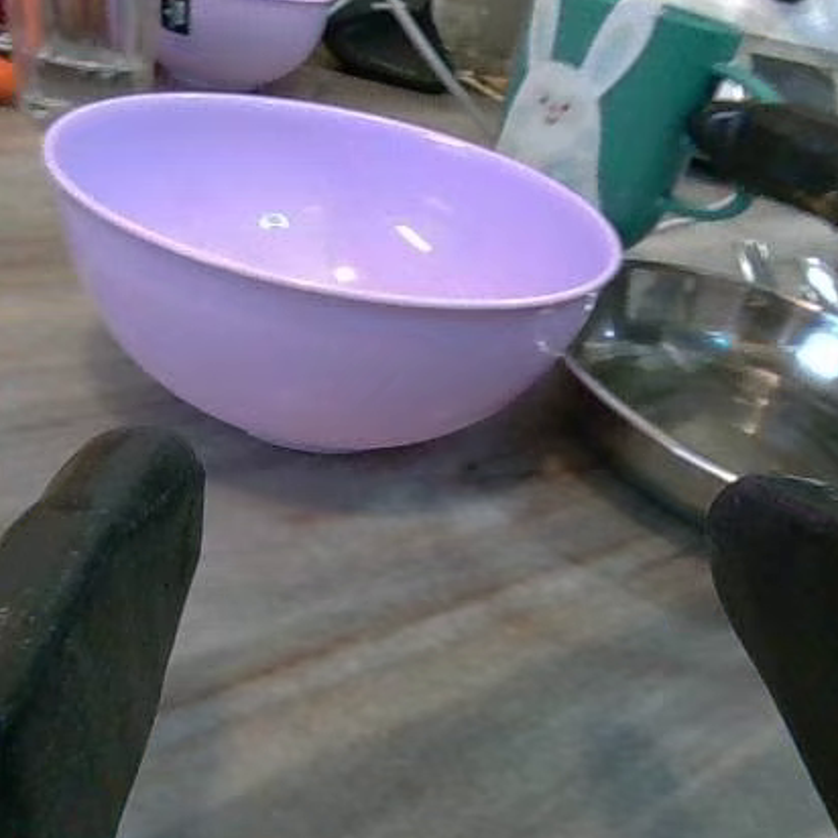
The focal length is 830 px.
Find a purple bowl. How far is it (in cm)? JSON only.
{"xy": [334, 257], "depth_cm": 26.2}
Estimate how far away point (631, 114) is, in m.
0.301
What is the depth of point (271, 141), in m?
0.257
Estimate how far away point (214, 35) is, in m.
0.483
